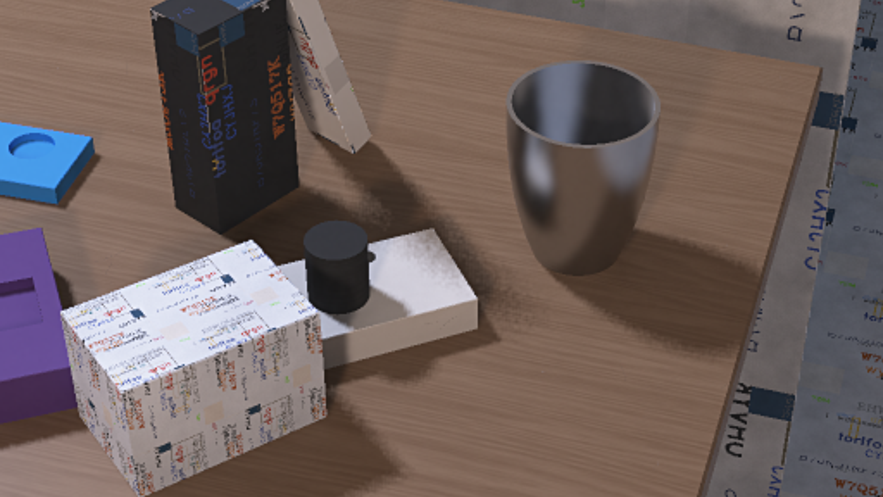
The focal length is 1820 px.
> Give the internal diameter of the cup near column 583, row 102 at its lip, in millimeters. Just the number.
84
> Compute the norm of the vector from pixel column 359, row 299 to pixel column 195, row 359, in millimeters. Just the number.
137
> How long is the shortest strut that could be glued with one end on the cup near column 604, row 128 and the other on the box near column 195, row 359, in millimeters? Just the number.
160
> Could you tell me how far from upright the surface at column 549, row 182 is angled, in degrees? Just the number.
4
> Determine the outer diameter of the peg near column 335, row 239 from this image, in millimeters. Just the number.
36
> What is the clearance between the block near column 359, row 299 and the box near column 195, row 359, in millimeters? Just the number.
6
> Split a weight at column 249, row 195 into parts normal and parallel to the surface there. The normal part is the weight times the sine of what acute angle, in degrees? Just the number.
0
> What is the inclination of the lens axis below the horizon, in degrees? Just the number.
39
